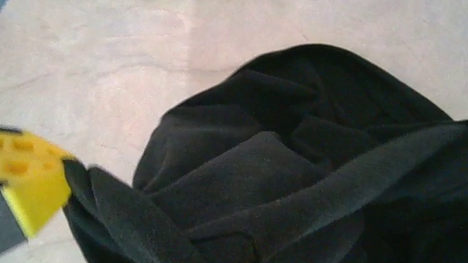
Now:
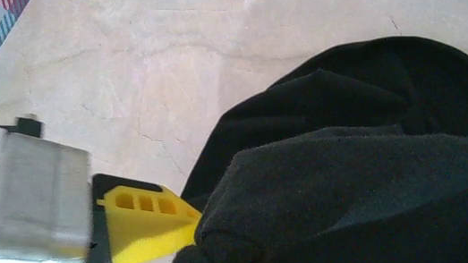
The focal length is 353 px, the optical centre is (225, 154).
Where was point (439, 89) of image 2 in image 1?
[342, 83]
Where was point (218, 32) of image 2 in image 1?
[164, 52]
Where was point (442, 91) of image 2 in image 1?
[344, 85]
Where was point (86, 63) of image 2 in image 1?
[43, 86]
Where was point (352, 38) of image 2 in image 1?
[273, 50]
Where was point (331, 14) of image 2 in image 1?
[256, 33]
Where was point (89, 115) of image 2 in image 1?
[47, 133]
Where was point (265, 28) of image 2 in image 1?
[203, 46]
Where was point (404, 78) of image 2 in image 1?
[313, 75]
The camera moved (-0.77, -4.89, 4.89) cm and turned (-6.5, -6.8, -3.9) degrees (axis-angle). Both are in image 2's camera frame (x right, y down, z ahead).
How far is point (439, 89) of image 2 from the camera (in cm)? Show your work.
In image 1: (342, 83)
Lens distortion: small
With the camera's turn undone = (342, 83) rotated by (6.5, 6.8, 3.9) degrees = (401, 46)
Parallax in y = 46 − 89 = -43 px
Pixels from centre = 46 − 154 = -108 px
Depth = (focal length × move down − pixels from centre × move ahead) / parallax = (353 × (-4.89) − (-108) × 4.89) / (-43) = (-1726.17 − (-528.12)) / (-43) = -1198.05 / (-43) = 27.9 cm
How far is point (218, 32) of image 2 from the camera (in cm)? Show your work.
In image 1: (164, 52)
Lens distortion: small
With the camera's turn undone = (164, 52) rotated by (6.5, 6.8, 3.9) degrees = (214, 6)
Parallax in y = 6 − 32 = -26 px
Pixels from centre = 6 − 154 = -148 px
Depth = (focal length × move down − pixels from centre × move ahead) / parallax = (353 × (-4.89) − (-148) × 4.89) / (-26) = (-1726.17 − (-723.72)) / (-26) = -1002.45 / (-26) = 38.6 cm
